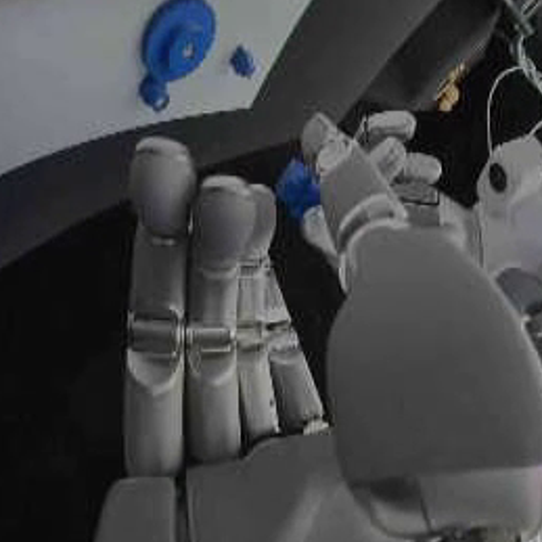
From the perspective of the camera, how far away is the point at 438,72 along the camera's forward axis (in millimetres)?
975

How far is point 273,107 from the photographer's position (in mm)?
400

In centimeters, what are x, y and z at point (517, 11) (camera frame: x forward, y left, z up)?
(54.1, -77.9, 71.6)

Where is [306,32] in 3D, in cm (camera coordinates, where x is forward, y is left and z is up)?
(29.6, -3.4, 23.1)

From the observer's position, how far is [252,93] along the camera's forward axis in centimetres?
32.5

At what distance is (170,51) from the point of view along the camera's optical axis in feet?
0.562

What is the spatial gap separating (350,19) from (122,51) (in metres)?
0.308

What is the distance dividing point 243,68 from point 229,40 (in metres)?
0.025

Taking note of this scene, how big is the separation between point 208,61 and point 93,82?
106mm

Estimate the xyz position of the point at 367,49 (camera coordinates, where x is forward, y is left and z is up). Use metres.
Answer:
(0.430, -0.160, 0.323)

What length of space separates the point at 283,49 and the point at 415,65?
1.050 meters

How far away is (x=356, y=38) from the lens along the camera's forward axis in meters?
0.378

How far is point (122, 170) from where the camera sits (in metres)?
0.269

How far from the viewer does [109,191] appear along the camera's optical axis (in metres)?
0.278

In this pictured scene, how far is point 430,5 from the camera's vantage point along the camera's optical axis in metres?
0.407

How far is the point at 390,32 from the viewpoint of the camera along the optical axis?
16.61 inches
